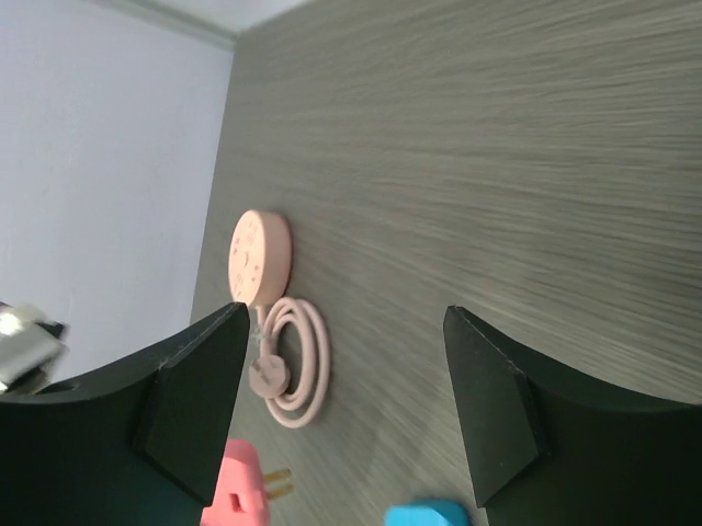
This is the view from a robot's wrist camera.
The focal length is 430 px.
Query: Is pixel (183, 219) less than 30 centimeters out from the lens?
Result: No.
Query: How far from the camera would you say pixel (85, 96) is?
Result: About 59.1 centimeters.
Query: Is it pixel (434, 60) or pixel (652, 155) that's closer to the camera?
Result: Pixel (652, 155).
